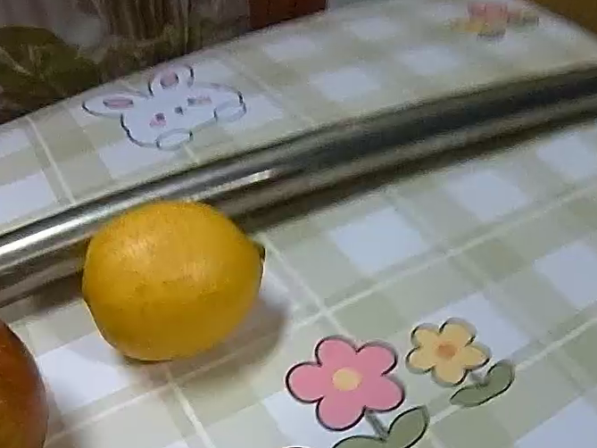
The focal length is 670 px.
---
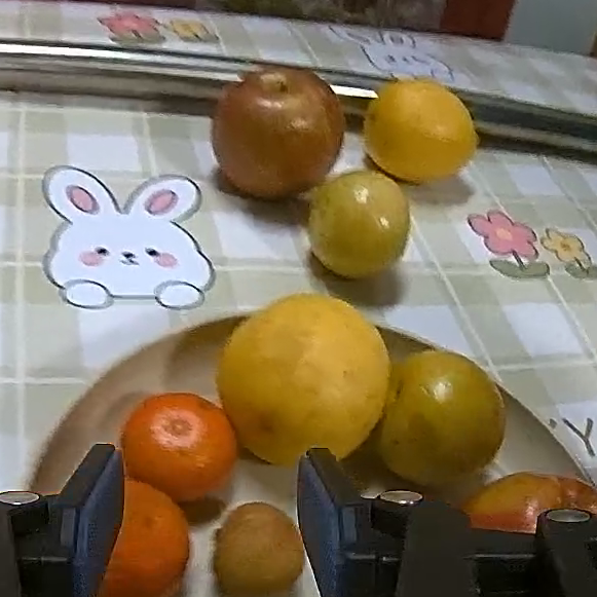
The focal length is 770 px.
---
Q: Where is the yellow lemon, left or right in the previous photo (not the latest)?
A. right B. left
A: B. left
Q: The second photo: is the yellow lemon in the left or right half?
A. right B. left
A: A. right
